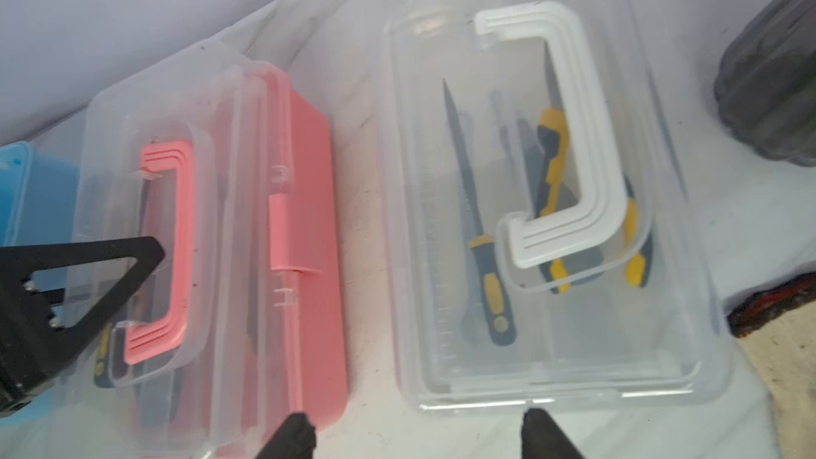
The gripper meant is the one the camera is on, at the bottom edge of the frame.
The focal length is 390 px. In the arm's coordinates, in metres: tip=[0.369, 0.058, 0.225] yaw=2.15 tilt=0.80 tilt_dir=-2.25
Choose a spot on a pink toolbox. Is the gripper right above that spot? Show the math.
Pink toolbox: at (208, 167)
Going straight down, the gripper lands at: (503, 370)
Error right in the picture ≈ -0.175 m
Error up in the picture ≈ 0.123 m
Picture right, in the arm's axes = (cos(yaw), sin(yaw)) = (cos(2.15), sin(2.15)) = (-0.547, 0.837)
Picture up, in the arm's axes = (-sin(yaw), cos(yaw)) = (-0.837, -0.547)
Move = error right × picture right + error up × picture up = -0.175 × (-0.547, 0.837) + 0.123 × (-0.837, -0.547) = (-0.007, -0.214) m
New position = tip + move = (0.369, 0.058) + (-0.007, -0.214) = (0.362, -0.156) m
Distance to move = √((-0.007)² + (-0.214)²) = 0.214 m
Lined up (within 0.02 m)? 0.214 ≥ 0.02, so no
